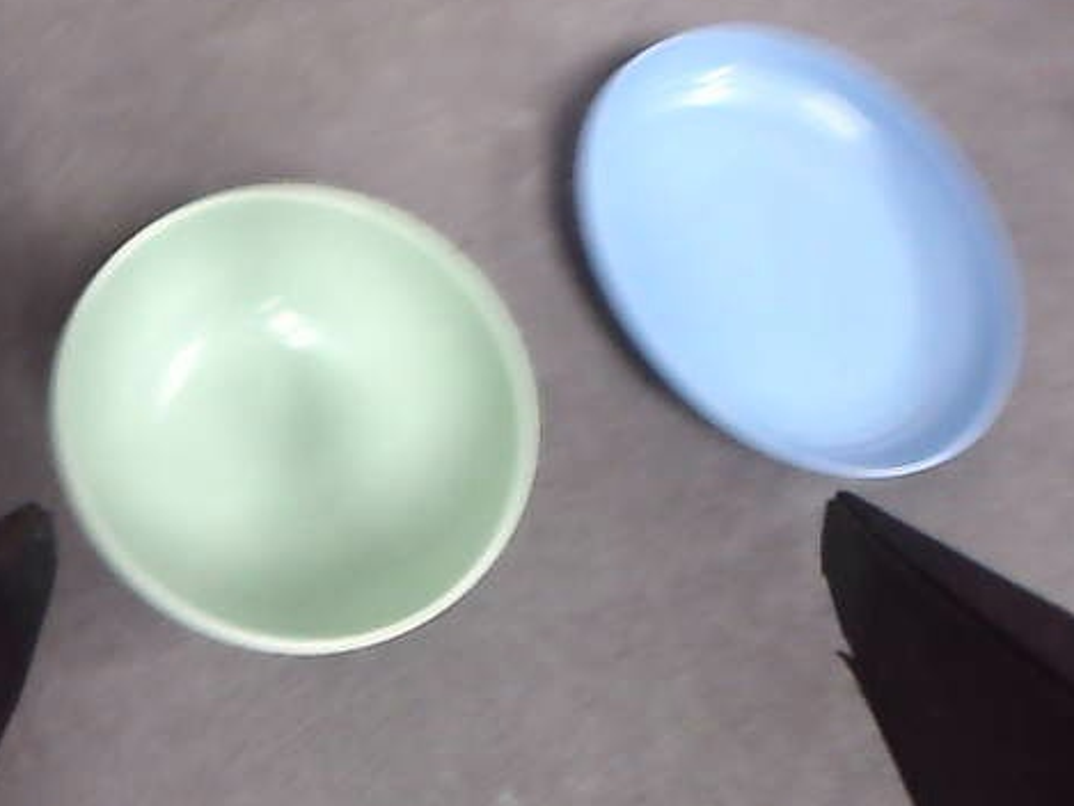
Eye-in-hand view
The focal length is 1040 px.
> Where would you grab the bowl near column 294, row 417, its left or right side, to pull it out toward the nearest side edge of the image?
left
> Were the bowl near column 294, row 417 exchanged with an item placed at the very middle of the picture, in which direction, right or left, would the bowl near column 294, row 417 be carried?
right
